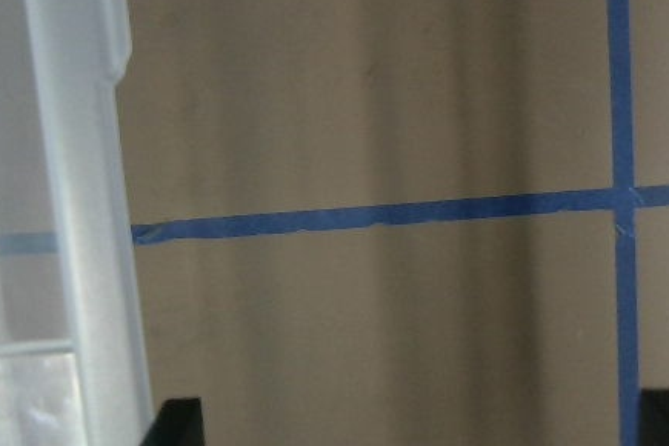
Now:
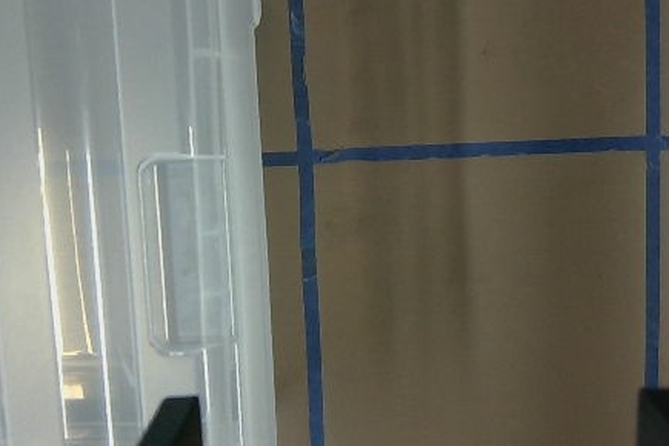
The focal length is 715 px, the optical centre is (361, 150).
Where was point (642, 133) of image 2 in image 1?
[607, 184]
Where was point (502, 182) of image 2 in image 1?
[404, 261]
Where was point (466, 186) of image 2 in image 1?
[353, 269]
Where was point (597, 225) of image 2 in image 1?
[545, 317]
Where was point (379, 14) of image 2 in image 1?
[209, 23]
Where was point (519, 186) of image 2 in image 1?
[429, 266]
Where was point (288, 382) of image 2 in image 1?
out of view
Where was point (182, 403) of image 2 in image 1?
on the gripper
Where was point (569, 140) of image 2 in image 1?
[500, 198]
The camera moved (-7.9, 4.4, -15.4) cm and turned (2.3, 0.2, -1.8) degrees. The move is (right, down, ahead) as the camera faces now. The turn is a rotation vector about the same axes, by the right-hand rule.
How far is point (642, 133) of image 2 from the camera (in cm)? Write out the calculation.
Same point in image 1: (607, 184)
Lens distortion: small
Without the rotation = (607, 184) rotated by (-2.3, -0.2, 1.8) degrees = (603, 220)
Disparity in y = 220 - 133 = 87 px
Pixels from centre = 220 - 150 = 70 px
Depth = (focal length * move down - pixels from centre * move ahead) / disparity = (715 * 4.4 - 70 * (-15.4)) / 87 = (3146 - (-1078)) / 87 = 4224 / 87 = 48.6 cm
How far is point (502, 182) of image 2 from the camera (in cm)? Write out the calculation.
Same point in image 1: (404, 261)
Lens distortion: small
Without the rotation = (404, 261) rotated by (-2.3, -0.2, 1.8) degrees = (398, 292)
Disparity in y = 292 - 182 = 110 px
Pixels from centre = 292 - 150 = 142 px
Depth = (focal length * move down - pixels from centre * move ahead) / disparity = (715 * 4.4 - 142 * (-15.4)) / 110 = (3146 - (-2186.8)) / 110 = 5332.8 / 110 = 48.5 cm
